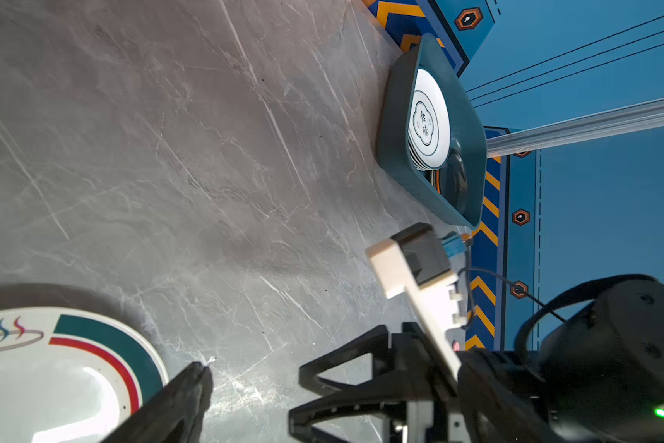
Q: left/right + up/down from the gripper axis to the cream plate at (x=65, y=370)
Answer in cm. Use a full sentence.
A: To line the gripper up with the cream plate at (x=65, y=370) in its own frame, it should move 19.5 centimeters to the left and 8.6 centimeters down.
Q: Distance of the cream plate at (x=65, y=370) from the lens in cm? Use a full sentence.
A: In camera coordinates, the cream plate at (x=65, y=370) has a depth of 19.1 centimeters.
